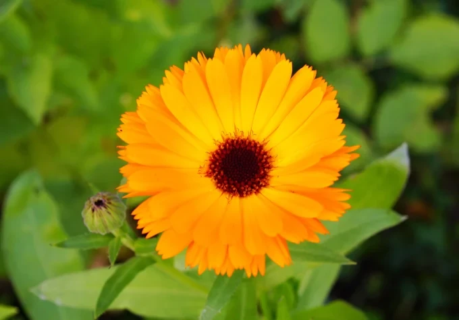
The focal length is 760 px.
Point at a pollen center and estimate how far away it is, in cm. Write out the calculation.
Pixel: (239, 166)
Opposite edges: (203, 169), (272, 163)
Span in the image = sqrt((272 - 203)^2 + (169 - 163)^2) = 69 px
True span: about 2.1 cm
Distance = focal length * true span / span in the image = 760 * 2.1 / 69 = 23.1 cm
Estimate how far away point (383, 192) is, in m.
0.240
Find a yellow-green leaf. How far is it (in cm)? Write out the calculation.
Pixel: (410, 117)
Opposite edges: (381, 145), (443, 86)
Span in the image = sqrt((443 - 381)^2 + (145 - 86)^2) = 86 px
True span: about 3.6 cm
Distance = focal length * true span / span in the image = 760 * 3.6 / 86 = 31.8 cm
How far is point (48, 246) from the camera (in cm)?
26.9
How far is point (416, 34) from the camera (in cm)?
32.1
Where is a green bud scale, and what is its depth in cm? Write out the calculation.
Pixel: (104, 212)
Opposite edges: (84, 223), (123, 203)
Span in the image = sqrt((123 - 84)^2 + (223 - 203)^2) = 44 px
True span: about 1.1 cm
Distance = focal length * true span / span in the image = 760 * 1.1 / 44 = 19.0 cm
